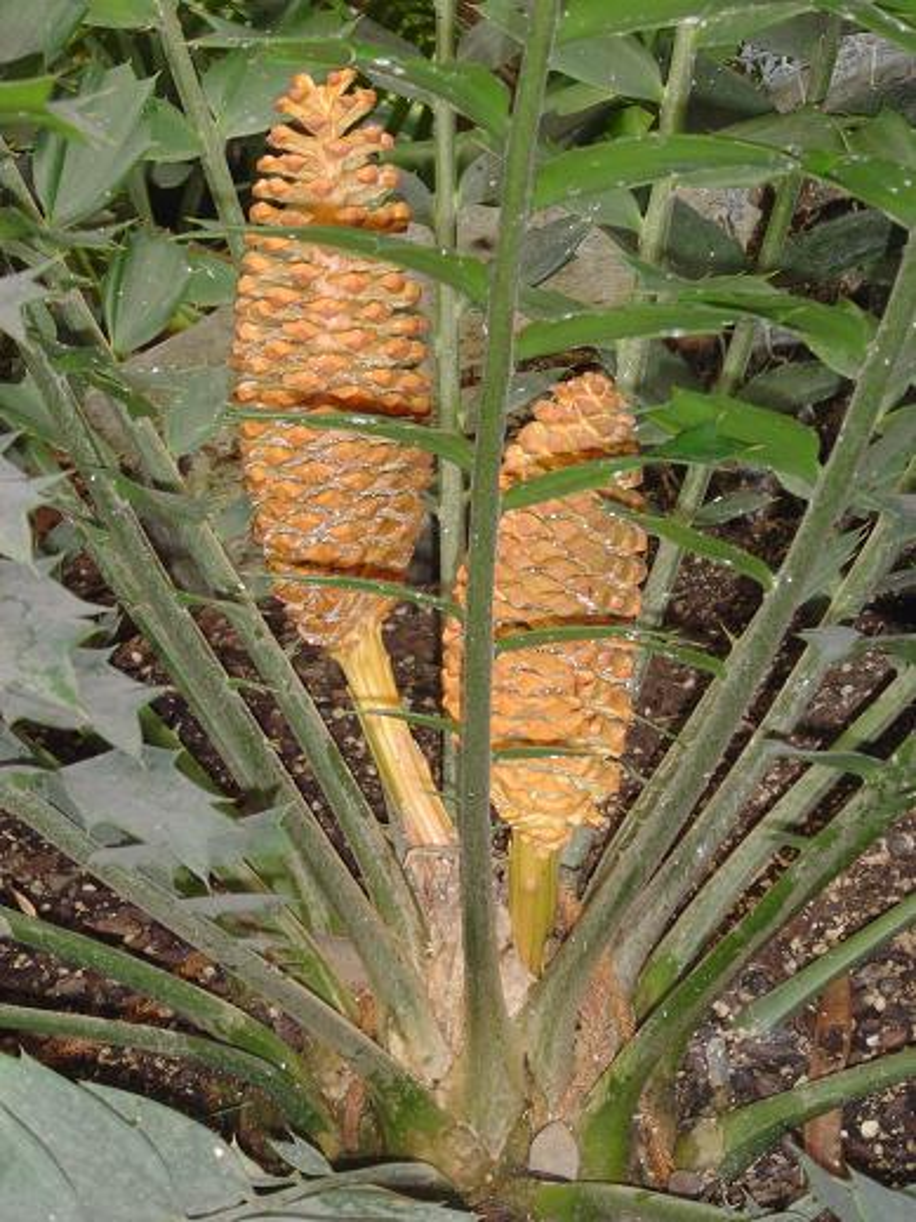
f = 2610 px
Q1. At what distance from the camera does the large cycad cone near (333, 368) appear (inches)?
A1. 61.0 in

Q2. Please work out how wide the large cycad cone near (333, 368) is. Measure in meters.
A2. 0.111 m

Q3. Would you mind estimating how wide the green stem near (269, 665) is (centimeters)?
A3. 1.9 cm

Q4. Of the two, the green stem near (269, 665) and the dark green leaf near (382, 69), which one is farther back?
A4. the green stem

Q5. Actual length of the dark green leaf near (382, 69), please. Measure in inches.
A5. 5.7 in

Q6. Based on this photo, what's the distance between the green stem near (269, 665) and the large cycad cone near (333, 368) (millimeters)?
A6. 182 mm

